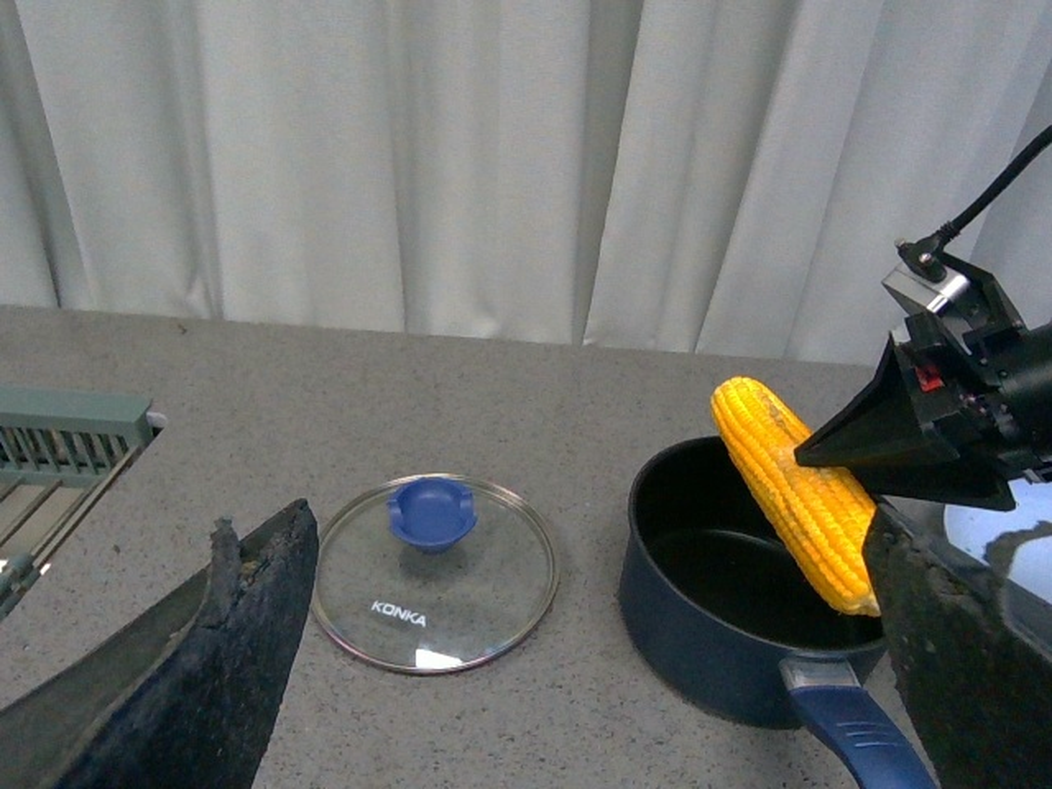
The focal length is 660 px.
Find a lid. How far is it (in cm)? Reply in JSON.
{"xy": [436, 566], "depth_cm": 44.7}
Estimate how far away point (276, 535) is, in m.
0.086
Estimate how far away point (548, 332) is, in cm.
71.4
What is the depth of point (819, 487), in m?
0.313
